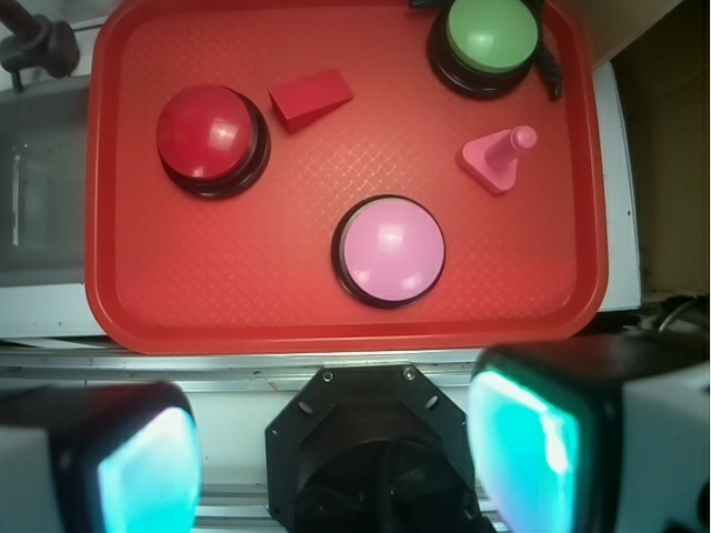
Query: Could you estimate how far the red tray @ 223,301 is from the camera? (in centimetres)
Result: 28.1cm from the camera.
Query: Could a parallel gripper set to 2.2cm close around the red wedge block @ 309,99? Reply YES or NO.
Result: NO.
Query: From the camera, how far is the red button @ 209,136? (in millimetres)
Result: Around 247mm.
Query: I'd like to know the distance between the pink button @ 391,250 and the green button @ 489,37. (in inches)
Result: 7.0in or so.
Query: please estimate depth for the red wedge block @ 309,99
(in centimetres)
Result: 27.7cm from the camera.
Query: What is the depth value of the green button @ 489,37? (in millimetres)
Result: The green button @ 489,37 sits about 261mm away.
